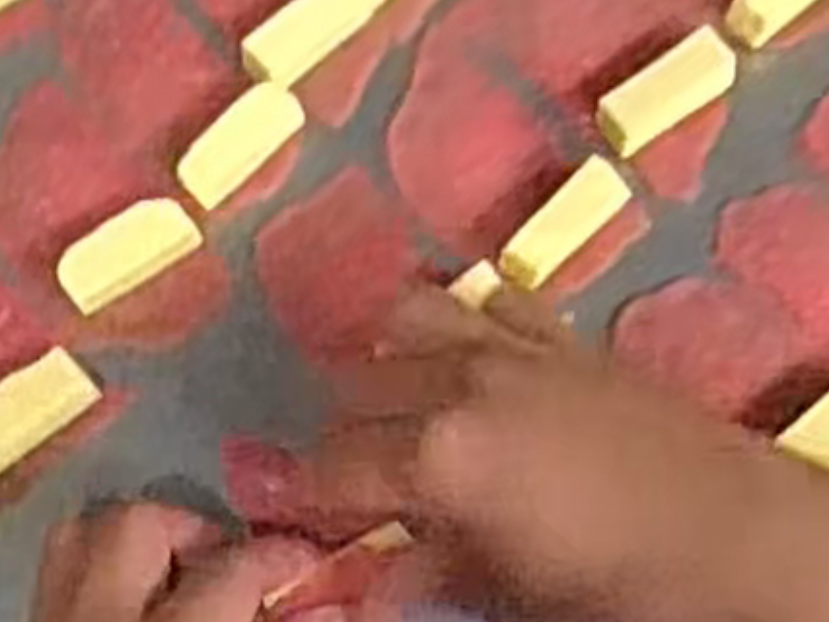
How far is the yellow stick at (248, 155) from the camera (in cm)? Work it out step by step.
Opposite edges: (189, 196), (293, 93)
True size ~ 5.0 cm
Size in the image = sqrt((293 - 189)**2 + (196 - 93)**2) = 146 px
Focal length ~ 1540 px
Depth = focal length * true size / size in the image = 1540 * 5.0 / 146 = 52.7 cm
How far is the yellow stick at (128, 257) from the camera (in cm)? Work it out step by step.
Opposite edges: (63, 294), (187, 212)
True size ~ 5.0 cm
Size in the image = sqrt((187 - 63)**2 + (294 - 212)**2) = 149 px
Depth = focal length * true size / size in the image = 1540 * 5.0 / 149 = 51.7 cm
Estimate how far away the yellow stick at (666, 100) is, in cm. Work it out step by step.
Opposite edges: (603, 137), (731, 46)
True size ~ 5.4 cm
Size in the image = sqrt((731 - 603)**2 + (137 - 46)**2) = 157 px
Depth = focal length * true size / size in the image = 1540 * 5.4 / 157 = 53.0 cm
